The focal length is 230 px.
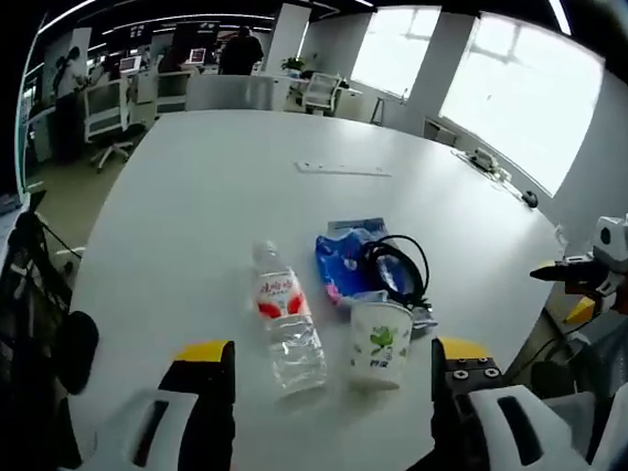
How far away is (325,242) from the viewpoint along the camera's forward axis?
0.337 metres

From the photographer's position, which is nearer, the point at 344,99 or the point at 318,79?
the point at 318,79

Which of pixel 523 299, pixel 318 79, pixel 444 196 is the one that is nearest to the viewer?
pixel 523 299

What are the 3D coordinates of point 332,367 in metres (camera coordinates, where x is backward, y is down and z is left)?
(-0.219, 0.141, -0.018)

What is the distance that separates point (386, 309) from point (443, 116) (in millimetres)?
3114

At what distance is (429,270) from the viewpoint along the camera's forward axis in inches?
14.56

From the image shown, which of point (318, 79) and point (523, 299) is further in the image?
point (318, 79)

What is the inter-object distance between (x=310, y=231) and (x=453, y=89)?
3072 millimetres

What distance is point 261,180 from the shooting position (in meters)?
0.466

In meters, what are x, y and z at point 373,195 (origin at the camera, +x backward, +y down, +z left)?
(-0.522, -0.093, -0.137)

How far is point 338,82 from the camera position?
285.7 cm

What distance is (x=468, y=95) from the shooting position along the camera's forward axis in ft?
6.477

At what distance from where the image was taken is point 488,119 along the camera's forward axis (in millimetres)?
1858

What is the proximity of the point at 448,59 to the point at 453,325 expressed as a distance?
10.981 feet

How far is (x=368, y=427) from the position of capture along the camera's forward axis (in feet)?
0.559

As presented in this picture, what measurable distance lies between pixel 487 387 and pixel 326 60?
6.038 m

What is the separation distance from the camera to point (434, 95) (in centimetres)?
237.8

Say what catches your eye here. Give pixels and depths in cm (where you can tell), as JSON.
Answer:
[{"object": "table", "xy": [216, 188], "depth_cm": 41.6}, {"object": "black cable coil", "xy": [395, 267]}, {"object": "water bottle", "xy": [284, 331]}, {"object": "paper cup", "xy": [379, 342], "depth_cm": 19.7}, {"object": "blue packet", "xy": [343, 256], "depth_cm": 32.8}]
